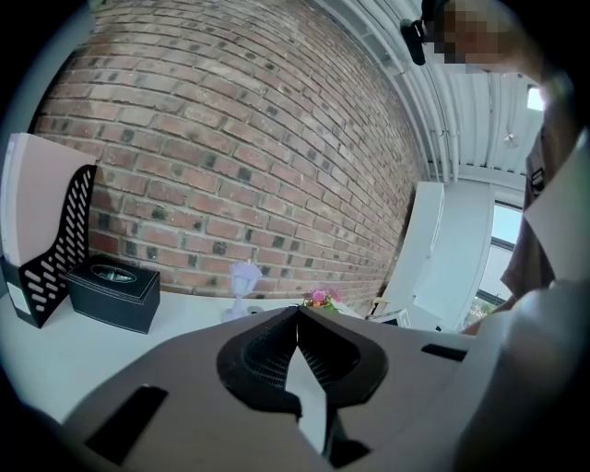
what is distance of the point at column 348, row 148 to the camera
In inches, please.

22.9 in.

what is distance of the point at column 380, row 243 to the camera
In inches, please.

38.4 in.

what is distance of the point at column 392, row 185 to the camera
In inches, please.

35.3 in.

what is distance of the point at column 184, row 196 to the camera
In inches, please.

12.3 in.

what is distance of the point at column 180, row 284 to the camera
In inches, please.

13.7 in.

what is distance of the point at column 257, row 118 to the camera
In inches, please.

13.9 in.

